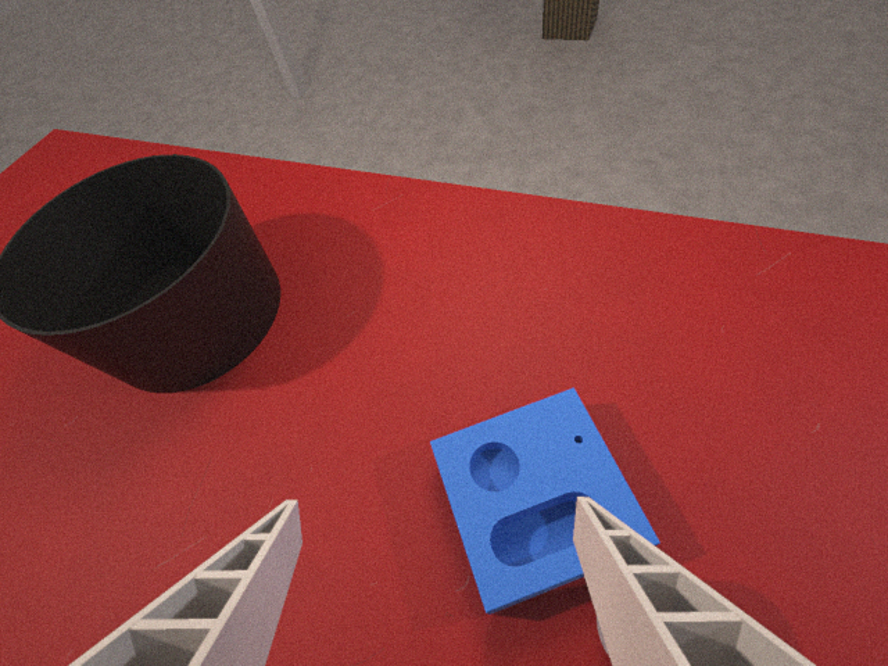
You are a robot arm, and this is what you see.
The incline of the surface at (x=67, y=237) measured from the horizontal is 85 degrees.
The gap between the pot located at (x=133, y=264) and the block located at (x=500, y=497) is 7.4 inches.
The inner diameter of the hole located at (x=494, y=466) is 1.2 inches.
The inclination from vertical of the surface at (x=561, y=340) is 90 degrees.
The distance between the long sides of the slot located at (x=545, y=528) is 1.1 inches.
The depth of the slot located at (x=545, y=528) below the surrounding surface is 0.9 inches.
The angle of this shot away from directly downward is 34 degrees.
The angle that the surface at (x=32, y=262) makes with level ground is 85 degrees.
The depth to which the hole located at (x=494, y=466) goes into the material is 0.5 inches.
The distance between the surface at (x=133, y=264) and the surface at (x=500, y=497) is 16.2 inches.
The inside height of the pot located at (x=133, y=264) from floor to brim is 4.1 inches.
